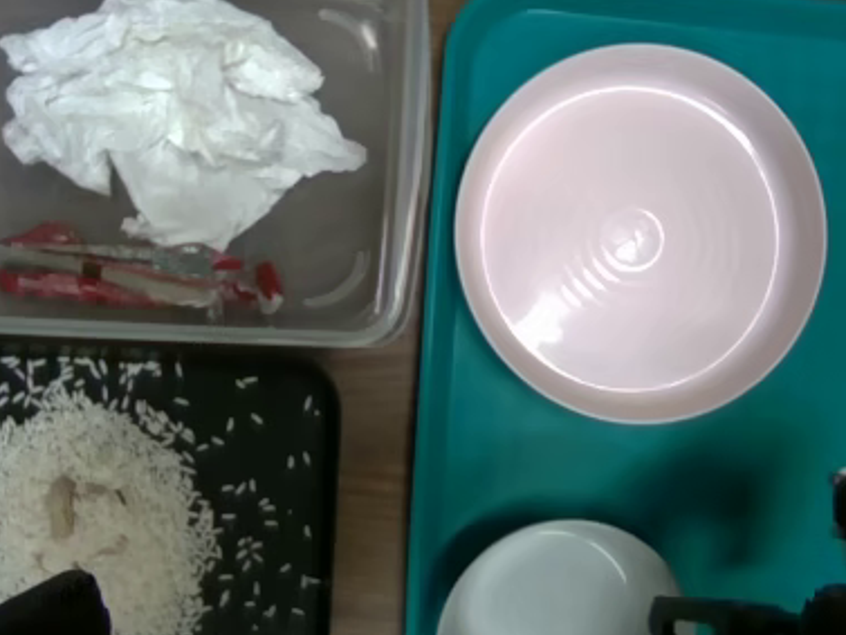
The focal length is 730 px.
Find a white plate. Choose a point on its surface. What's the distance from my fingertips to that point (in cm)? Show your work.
Where the fingertips would meet: pixel (450, 614), depth ≈ 9.5 cm
White plate: pixel (642, 200), depth ≈ 37.7 cm
Forward = object depth − fingertip depth = 37.7 − 9.5 = 28.2 cm
Right of the fingertips ≈ 9.7 cm
Down from the fingertips ≈ -11.4 cm
Straight-line distance = √(forward² + right² + down²) = √(28.2² + 9.7² + (-11.4)²) = 31.9 cm
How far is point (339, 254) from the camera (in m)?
0.364
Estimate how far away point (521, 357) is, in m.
0.367
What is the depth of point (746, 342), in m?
0.380
